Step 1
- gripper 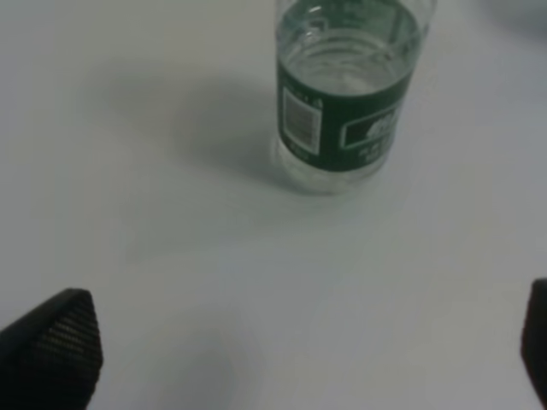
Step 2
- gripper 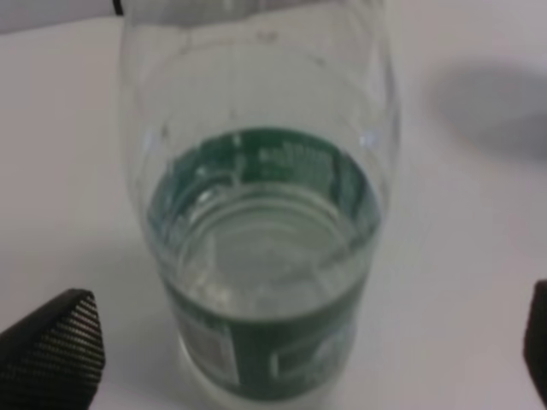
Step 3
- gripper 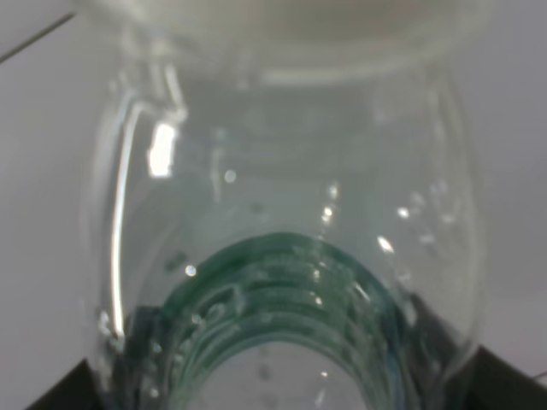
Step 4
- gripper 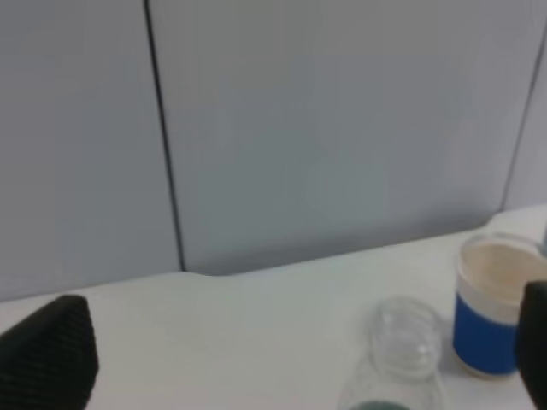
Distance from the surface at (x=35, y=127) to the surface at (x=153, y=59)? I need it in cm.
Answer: Looks like 11.8 cm.
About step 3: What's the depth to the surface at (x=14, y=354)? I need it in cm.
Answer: 38.8 cm or so.
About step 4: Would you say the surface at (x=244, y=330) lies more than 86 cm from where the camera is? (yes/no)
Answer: No.
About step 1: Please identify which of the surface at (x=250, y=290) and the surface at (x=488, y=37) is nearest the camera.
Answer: The surface at (x=250, y=290) is closer.
